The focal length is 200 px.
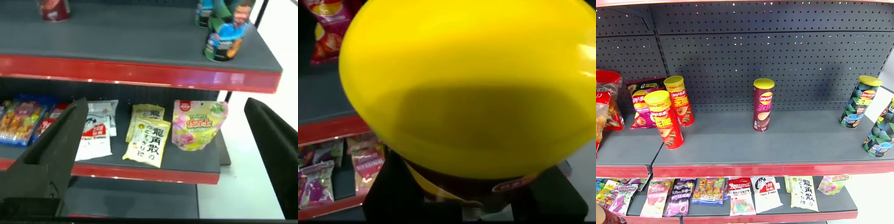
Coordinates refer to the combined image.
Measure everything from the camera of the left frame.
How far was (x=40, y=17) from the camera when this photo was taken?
50.9cm

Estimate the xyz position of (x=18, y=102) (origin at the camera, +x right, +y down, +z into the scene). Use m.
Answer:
(-0.536, -0.039, 0.842)

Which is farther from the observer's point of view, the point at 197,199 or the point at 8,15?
the point at 197,199

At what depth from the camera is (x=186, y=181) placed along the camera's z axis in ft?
2.404

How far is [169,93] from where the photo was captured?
2.754 ft

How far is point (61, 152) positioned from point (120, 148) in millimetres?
669

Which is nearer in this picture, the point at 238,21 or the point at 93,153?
the point at 238,21

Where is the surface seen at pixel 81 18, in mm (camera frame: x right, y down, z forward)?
(-167, -232, 509)

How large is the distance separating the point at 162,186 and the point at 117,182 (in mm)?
236

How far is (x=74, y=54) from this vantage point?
1.231ft

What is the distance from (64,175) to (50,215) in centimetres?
3.4

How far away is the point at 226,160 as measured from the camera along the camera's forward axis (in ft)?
4.324

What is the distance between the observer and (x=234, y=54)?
0.372 m

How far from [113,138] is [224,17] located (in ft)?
1.878

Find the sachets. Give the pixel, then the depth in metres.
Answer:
(149, 140), 0.754 metres

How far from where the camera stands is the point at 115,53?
1.252 feet

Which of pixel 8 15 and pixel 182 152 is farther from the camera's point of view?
pixel 182 152

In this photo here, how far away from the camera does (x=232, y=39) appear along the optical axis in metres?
0.342
